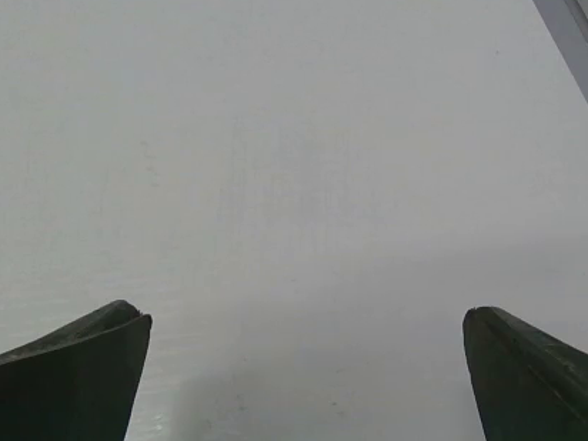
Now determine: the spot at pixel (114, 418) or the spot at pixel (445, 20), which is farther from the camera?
the spot at pixel (445, 20)

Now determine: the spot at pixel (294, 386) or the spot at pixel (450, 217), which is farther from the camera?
the spot at pixel (450, 217)

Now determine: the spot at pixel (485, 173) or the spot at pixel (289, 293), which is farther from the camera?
the spot at pixel (485, 173)

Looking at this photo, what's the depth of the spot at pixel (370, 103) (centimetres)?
about 26.2 cm

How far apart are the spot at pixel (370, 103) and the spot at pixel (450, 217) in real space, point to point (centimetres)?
about 6.8 cm

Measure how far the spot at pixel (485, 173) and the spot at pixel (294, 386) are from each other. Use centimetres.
about 12.7 cm

